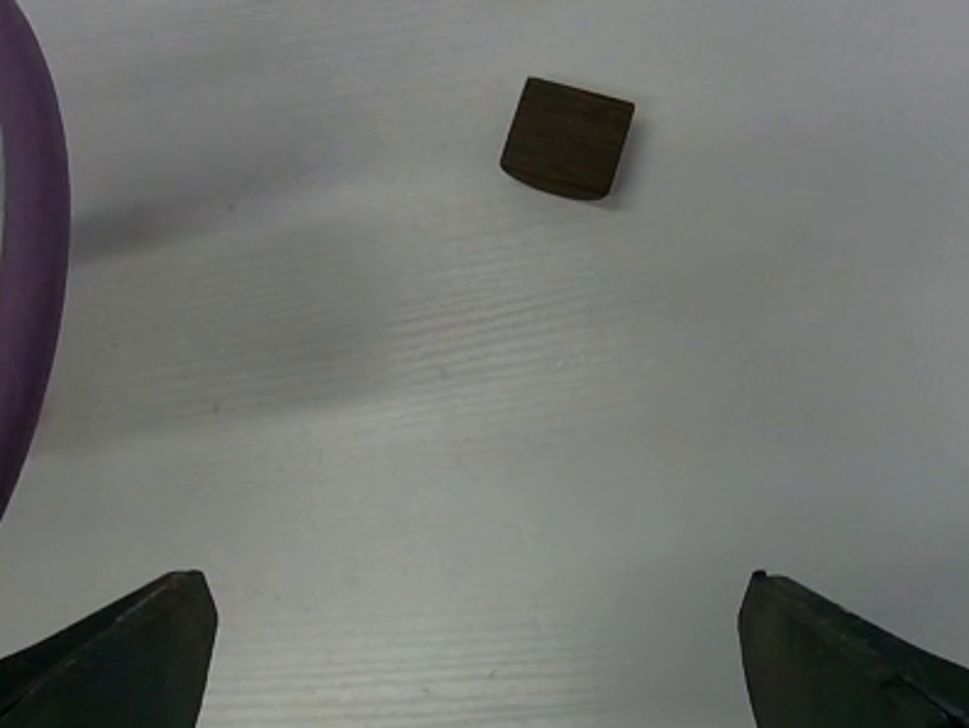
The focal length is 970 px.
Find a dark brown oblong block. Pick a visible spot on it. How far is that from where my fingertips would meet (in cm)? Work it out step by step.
Where the fingertips would meet: pixel (469, 595), depth ≈ 14.9 cm
Dark brown oblong block: pixel (567, 133), depth ≈ 29.5 cm
Forward = object depth - fingertip depth = 29.5 - 14.9 = 14.6 cm
Right of the fingertips ≈ 3.0 cm
Down from the fingertips ≈ -12.1 cm
Distance = sqrt(forward^2 + right^2 + down^2) = sqrt(14.6^2 + 3.0^2 + (-12.1)^2) = 19.2 cm
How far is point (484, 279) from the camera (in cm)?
31.6
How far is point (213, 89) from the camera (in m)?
0.326
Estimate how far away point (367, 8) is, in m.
0.319
